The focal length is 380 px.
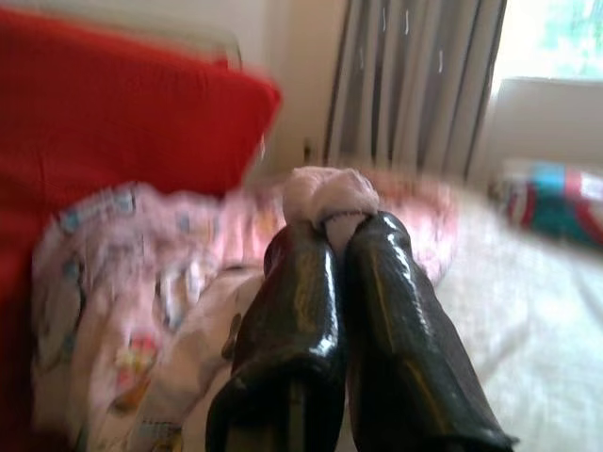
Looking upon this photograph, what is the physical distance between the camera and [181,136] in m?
0.908

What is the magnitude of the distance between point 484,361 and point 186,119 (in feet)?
2.649

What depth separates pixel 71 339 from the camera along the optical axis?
0.690 metres

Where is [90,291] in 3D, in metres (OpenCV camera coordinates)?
(-0.390, 0.129, 0.707)

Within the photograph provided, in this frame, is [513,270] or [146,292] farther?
[513,270]

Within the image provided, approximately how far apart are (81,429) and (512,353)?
76.2cm

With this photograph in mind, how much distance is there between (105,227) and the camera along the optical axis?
2.545 ft

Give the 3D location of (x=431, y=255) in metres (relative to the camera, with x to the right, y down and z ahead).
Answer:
(0.340, 0.085, 0.964)

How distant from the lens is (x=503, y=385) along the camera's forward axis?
0.626 m

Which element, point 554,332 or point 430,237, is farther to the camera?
point 430,237

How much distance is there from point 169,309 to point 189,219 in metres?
0.253

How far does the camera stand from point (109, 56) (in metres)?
0.750

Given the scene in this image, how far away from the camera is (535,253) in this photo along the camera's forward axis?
1.094 metres

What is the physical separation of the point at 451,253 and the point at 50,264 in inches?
37.74

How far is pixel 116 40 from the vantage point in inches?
29.72

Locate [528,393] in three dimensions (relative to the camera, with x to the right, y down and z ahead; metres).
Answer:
(0.380, 0.281, 0.616)

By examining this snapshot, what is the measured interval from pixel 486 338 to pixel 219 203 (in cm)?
71.2

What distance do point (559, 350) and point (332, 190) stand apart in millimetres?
847

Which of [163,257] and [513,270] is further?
[513,270]

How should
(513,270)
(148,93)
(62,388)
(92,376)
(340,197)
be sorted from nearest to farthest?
(340,197) → (92,376) → (62,388) → (148,93) → (513,270)

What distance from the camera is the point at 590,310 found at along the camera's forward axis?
85.9cm

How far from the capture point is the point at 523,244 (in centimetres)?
114.7

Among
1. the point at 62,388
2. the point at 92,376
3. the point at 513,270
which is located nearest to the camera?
the point at 92,376
